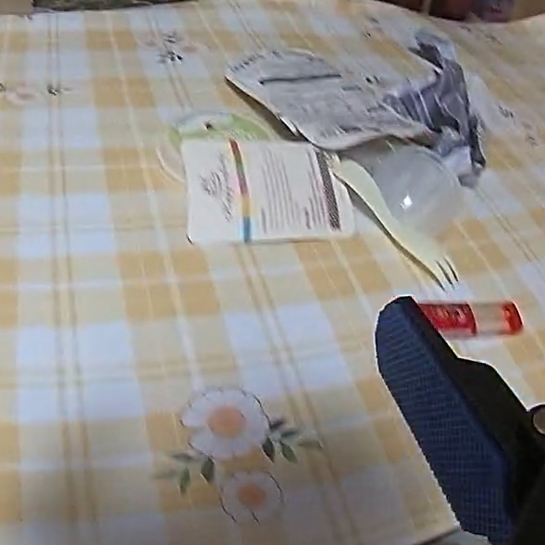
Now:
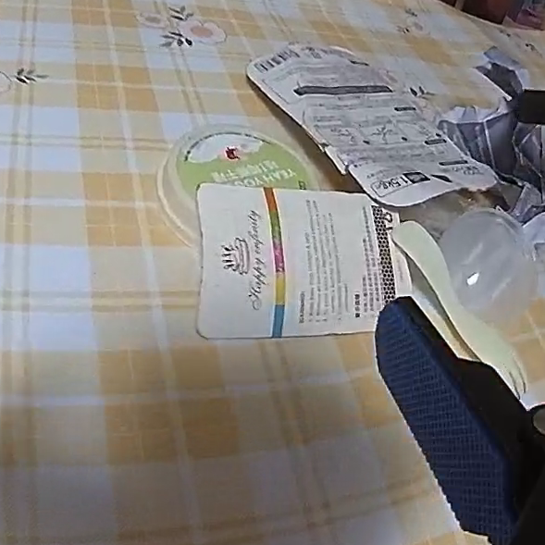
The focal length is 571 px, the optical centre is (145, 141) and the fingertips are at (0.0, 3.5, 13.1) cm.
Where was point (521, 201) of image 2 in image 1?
[442, 141]
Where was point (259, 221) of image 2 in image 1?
[227, 162]
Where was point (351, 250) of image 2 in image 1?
[299, 180]
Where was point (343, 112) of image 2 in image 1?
[298, 93]
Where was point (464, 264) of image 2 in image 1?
[396, 189]
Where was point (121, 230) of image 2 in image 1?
[131, 181]
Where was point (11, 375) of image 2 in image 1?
[58, 270]
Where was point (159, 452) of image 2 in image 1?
[163, 312]
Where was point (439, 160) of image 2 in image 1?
[376, 120]
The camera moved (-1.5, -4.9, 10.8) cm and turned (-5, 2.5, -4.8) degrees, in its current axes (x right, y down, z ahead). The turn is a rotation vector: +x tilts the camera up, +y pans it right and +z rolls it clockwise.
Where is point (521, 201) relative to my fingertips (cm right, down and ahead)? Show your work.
Match in image 1: (442, 141)
Lens distortion: too large to triangulate
Depth ≈ 27.0 cm
Right of the camera ≈ 21.2 cm
Down from the camera ≈ 3.4 cm
Offset = (right, down, depth) - fingertips = (21.2, 3.4, 27.0) - (0.0, 3.5, 13.1) = (21.2, -0.1, 13.9) cm
Between the fingers? no
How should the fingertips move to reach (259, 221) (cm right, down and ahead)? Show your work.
Match in image 1: (227, 162)
Lens distortion: small
Without the rotation = (227, 162) rotated by (5, -2.5, 4.8) degrees = (202, 118)
Parallax in y = 118 - 221 = -103 px
Pixels from centre = 118 - 141 = -23 px
Depth = (focal length · move down - pixels from centre · move ahead) / parallax = (571 · (-4.9) - (-23) · 10.8) / (-103) = (-2797.9 - (-248.4)) / (-103) = -2549.5 / (-103) = 24.8 cm
Right of the camera ≈ 5.1 cm
Down from the camera ≈ 3.5 cm
Offset = (right, down, depth) - fingertips = (5.1, 3.5, 24.8) - (0.0, 3.5, 13.1) = (5.1, 0.0, 11.7) cm
Between the fingers? no
